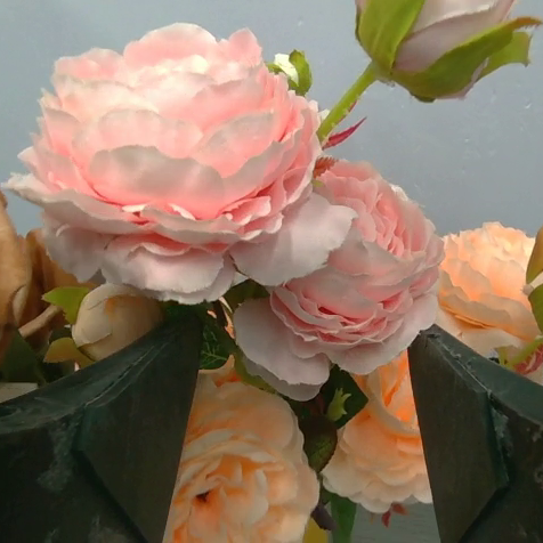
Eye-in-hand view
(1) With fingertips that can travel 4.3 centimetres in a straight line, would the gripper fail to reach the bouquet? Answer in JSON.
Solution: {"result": true}
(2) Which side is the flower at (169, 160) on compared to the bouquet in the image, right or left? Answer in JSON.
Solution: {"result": "left"}
